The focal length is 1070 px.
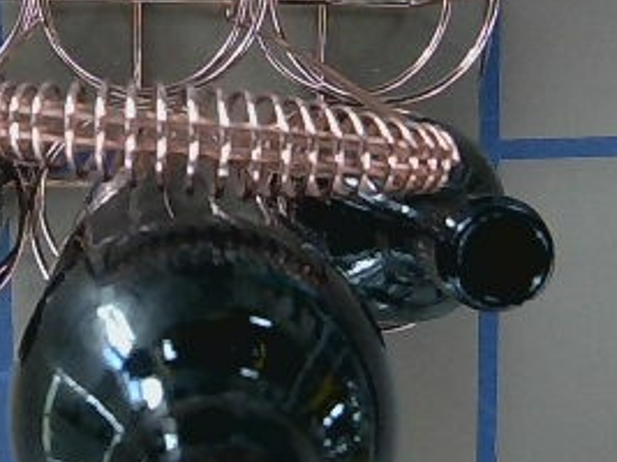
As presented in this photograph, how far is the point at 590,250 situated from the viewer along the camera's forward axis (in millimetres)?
553

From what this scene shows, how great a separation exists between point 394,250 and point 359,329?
138 mm

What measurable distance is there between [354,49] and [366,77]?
0.048ft

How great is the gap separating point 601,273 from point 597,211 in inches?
1.23

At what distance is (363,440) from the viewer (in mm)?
195

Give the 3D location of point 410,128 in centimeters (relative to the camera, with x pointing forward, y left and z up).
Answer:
(20.4, -1.9, 1.9)

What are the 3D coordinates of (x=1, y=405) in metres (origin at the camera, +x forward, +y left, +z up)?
(0.513, 0.149, -0.086)

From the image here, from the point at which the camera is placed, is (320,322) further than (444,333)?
No

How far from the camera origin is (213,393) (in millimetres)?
173

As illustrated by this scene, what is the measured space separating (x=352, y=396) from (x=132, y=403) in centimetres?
4.0

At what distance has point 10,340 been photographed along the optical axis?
50.9cm

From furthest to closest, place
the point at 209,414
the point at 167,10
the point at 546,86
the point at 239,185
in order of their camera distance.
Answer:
the point at 546,86, the point at 167,10, the point at 239,185, the point at 209,414

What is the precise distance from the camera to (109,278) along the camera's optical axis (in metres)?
0.195

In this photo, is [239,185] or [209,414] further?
[239,185]

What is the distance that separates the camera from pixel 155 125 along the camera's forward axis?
18.3 centimetres

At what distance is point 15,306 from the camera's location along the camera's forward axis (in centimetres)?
50.6

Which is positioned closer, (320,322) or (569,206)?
(320,322)

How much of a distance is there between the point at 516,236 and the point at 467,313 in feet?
0.903

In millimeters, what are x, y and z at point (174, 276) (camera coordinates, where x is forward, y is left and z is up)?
(191, 24, -8)

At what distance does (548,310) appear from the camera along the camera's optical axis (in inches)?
21.80

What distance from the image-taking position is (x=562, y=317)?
556mm

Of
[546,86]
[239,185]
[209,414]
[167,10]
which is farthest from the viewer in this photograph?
[546,86]

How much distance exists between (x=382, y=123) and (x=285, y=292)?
3.6cm
